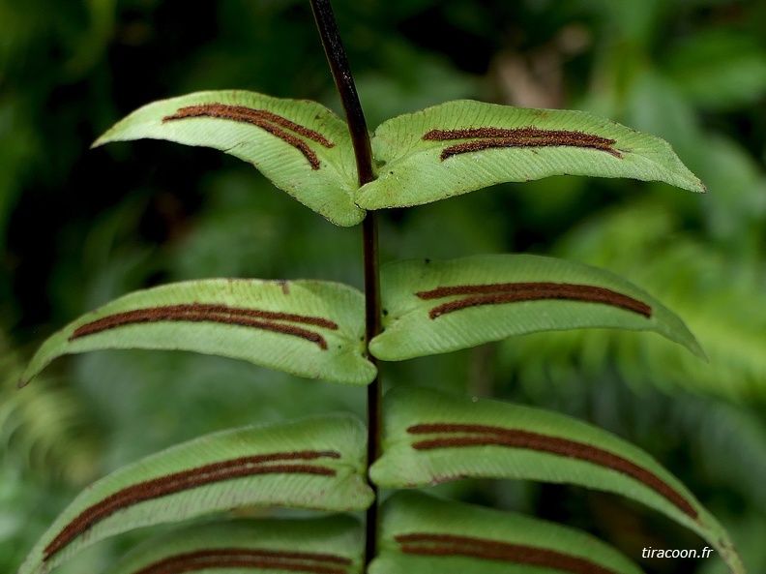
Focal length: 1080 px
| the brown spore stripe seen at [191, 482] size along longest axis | 3.9 centimeters |
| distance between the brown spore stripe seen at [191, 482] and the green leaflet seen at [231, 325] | 2.0 centimeters |
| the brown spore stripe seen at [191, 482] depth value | 13.5 centimeters |
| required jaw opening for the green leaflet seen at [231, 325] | 1.0 centimeters |
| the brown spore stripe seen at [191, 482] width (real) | 0.2 centimeters |
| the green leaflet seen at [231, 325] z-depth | 13.7 centimeters |
